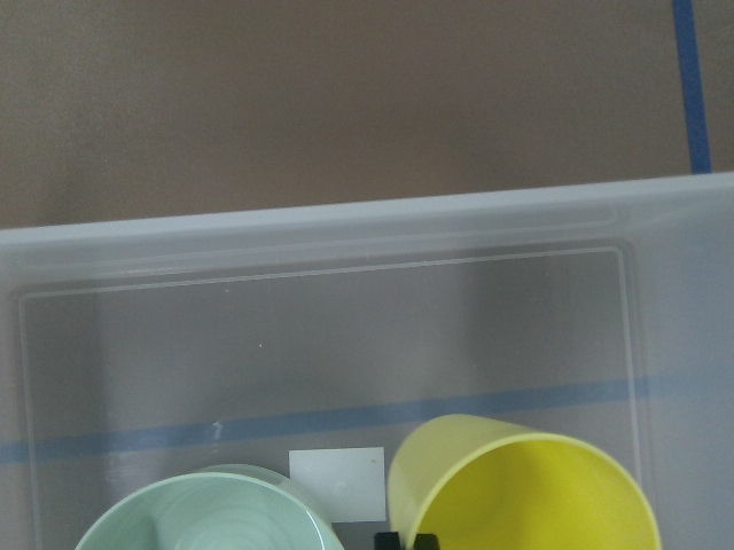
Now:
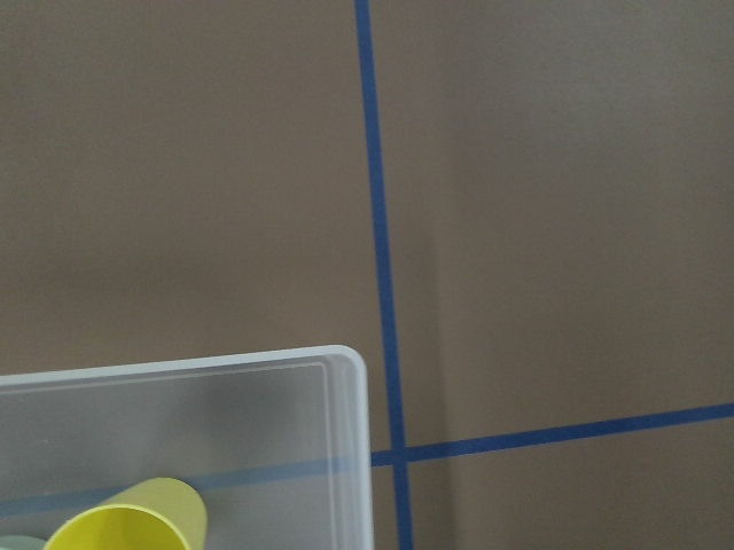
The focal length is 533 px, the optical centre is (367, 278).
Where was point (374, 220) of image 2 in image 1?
[685, 50]
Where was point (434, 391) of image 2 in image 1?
out of view
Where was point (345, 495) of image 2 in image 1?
[655, 428]
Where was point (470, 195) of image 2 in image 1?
out of view
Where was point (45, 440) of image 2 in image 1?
[259, 347]
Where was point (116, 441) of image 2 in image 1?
[349, 350]
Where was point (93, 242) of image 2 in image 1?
[310, 86]
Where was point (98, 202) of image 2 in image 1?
[313, 32]
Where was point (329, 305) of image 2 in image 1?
[626, 168]
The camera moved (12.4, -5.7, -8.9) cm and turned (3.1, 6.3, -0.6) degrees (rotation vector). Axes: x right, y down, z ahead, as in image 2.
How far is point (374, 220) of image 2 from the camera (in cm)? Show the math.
Same point in image 1: (685, 50)
Lens distortion: small
Corrected for the turn = (685, 50) rotated by (-3.1, -6.3, 0.6) degrees = (607, 98)
Parallax in x = 607 - 374 = 233 px
Pixels from centre = 607 - 367 = 240 px
Depth = (focal length * move right - pixels from centre * move ahead) / parallax = (533 * 12.4 - 240 * (-8.9)) / 233 = (6609.2 - (-2136)) / 233 = 8745.2 / 233 = 37.5 cm
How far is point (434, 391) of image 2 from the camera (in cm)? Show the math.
Same point in image 1: out of view, so can't triangulate
Estimated depth ≈ 37.1 cm
